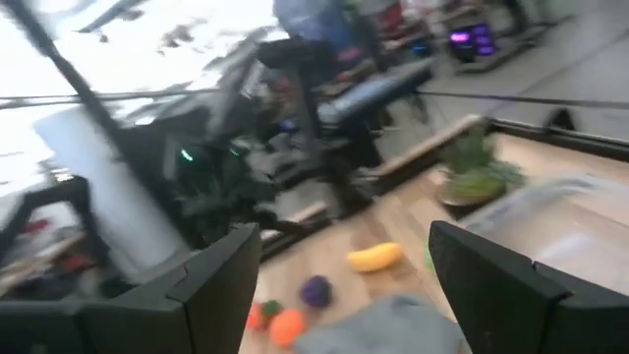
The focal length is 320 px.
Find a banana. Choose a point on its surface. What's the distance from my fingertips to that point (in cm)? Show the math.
Where the fingertips would meet: pixel (346, 233), depth: about 10.9 cm
Banana: pixel (374, 259), depth: about 50.9 cm
Ahead = object depth - fingertip depth = 50.9 - 10.9 = 40.0 cm
Right of the fingertips: about 8.4 cm
Down from the fingertips: about 10.9 cm
Distance = sqrt(ahead^2 + right^2 + down^2) = sqrt(40.0^2 + 8.4^2 + 10.9^2) = 42.3 cm
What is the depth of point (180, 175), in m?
0.510
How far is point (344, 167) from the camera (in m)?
0.722
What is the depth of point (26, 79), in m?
3.194
